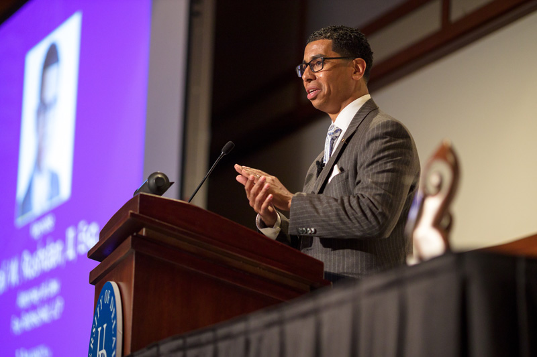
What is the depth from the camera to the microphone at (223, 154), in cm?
574.4
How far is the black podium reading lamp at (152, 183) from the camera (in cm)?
557.7
